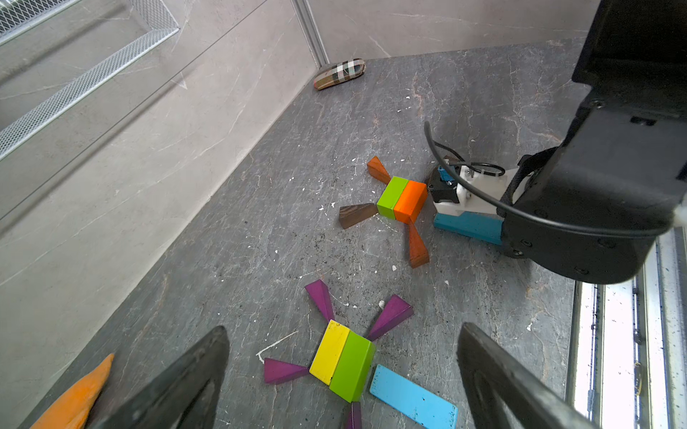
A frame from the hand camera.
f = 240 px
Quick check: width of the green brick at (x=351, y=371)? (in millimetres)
about 36 mm
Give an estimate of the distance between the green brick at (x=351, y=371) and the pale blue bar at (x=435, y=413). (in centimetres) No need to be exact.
about 9 cm
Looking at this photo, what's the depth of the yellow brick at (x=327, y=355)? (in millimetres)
about 285 mm
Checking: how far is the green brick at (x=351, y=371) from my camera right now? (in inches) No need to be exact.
about 11 in
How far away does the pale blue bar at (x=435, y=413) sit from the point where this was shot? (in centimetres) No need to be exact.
about 24 cm
